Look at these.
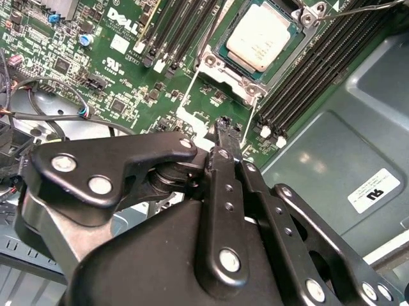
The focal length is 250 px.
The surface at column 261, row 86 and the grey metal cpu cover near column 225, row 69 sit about 39 millimetres from each other.
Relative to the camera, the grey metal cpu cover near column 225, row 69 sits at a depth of 221 millimetres.
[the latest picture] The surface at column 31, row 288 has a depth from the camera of 405 millimetres.
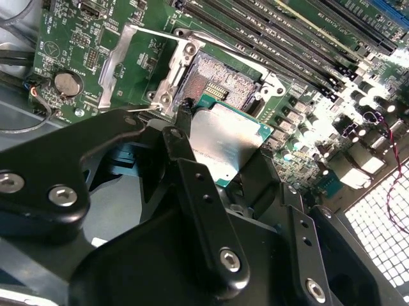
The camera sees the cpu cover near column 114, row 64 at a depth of 201 millimetres.
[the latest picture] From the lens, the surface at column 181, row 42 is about 186 millimetres away.
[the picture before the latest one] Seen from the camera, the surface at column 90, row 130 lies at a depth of 273 millimetres.
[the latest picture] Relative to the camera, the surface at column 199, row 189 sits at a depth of 83 millimetres.
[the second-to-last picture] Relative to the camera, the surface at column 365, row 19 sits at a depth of 206 millimetres.
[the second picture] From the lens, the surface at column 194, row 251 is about 67 millimetres away.
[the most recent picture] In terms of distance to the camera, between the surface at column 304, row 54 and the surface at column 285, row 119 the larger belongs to the surface at column 285, row 119.
